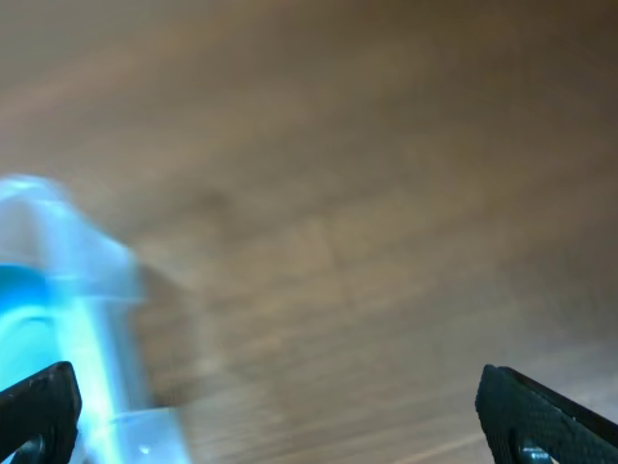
Input: remaining end effector advance to the container at (10, 288)?
Options: 49 cm | 12 cm | 6 cm | 24 cm
Output: 24 cm
Input: gripper to the container at (10, 288): go left or go right?
Options: right | left
Output: left
